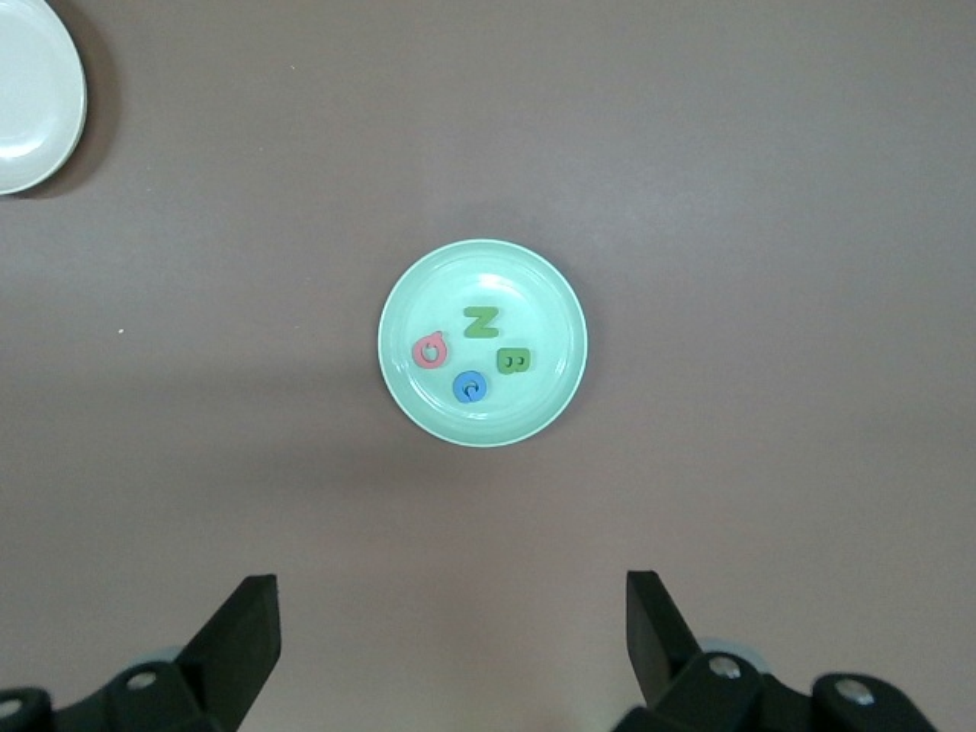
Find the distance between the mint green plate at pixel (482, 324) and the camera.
Close to 0.577 m.
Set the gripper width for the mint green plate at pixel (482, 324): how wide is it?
Around 0.197 m, I'd say.
